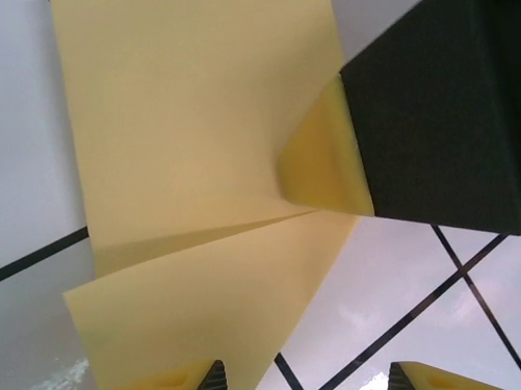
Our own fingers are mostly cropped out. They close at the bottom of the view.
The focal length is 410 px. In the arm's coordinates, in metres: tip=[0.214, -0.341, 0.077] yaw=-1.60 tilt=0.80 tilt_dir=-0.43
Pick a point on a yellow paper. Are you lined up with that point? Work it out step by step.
Yellow paper: pixel (226, 300)
Where the gripper would land if lowered straight down: (242, 365)
Offset right in the picture ≈ -0.008 m
Offset up in the picture ≈ 0.023 m
Picture right, in the arm's axes = (cos(yaw), sin(yaw)) = (cos(-1.60), sin(-1.60)) = (-0.029, -1.000)
Picture up, in the arm's axes = (-sin(yaw), cos(yaw)) = (1.000, -0.029)
Move = offset right × picture right + offset up × picture up = -0.008 × (-0.029, -1.000) + 0.023 × (1.000, -0.029) = (0.023, 0.007) m
Target = tip + move = (0.214, -0.341) + (0.023, 0.007) = (0.237, -0.334) m
Distance to move = √(0.023² + 0.007²) = 0.024 m
Lined up (within 0.02 m)? 0.024 ≥ 0.02, so no
